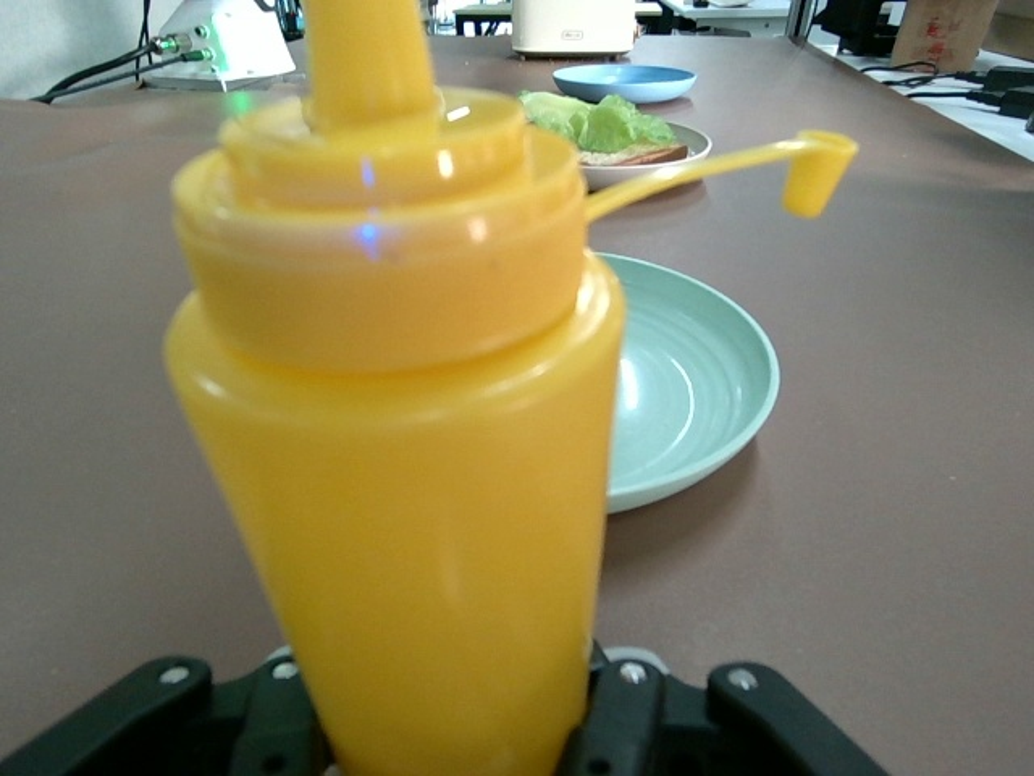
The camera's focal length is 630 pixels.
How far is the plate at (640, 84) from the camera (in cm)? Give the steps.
True size ≈ 18.3 cm
Opposite edges: (556, 84), (692, 84)
Apparent size = 692 - 556 = 136 px
Depth = focal length · true size / apparent size = 630 · 18.3 / 136 = 84.8 cm
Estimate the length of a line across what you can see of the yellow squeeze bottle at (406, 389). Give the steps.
True size ≈ 4.9 cm
Opposite edges: (171, 377), (613, 400)
Apparent size = √((613 - 171)² + (400 - 377)²) = 443 px
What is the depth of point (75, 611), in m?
0.189
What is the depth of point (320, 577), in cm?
7.3
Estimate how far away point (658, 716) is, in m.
0.101
